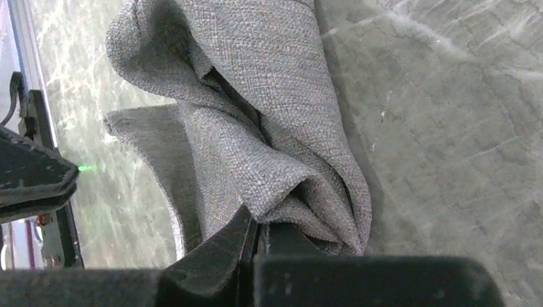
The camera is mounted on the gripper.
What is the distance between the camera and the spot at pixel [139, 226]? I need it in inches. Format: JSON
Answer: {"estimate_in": 11}
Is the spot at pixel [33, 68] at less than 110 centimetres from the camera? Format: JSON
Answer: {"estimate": true}
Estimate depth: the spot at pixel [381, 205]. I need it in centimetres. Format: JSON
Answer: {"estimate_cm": 13}
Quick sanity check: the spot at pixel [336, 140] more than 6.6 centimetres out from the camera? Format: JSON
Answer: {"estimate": true}
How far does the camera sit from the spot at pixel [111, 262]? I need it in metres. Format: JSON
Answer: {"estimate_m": 0.32}
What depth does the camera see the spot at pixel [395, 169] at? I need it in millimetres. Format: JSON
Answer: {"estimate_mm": 126}
